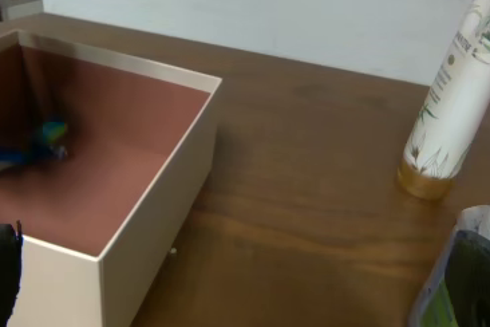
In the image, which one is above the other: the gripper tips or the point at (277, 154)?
The point at (277, 154)
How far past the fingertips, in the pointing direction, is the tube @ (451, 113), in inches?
9.1 inches
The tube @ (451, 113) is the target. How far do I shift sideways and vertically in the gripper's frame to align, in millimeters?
Right 169 millimeters and down 74 millimeters
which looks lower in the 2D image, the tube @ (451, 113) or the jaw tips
The jaw tips
